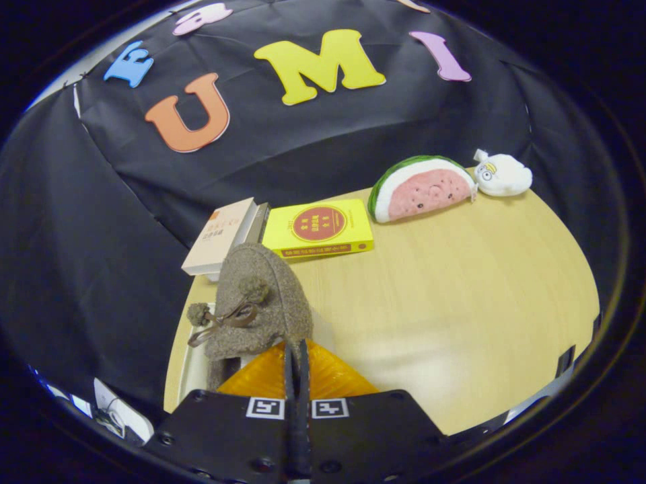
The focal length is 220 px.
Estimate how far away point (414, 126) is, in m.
0.58
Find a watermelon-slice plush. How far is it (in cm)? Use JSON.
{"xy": [426, 183], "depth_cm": 44.1}
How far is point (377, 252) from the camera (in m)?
0.48
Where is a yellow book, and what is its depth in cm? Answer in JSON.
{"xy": [313, 229], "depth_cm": 53.2}
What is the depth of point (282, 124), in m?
0.61
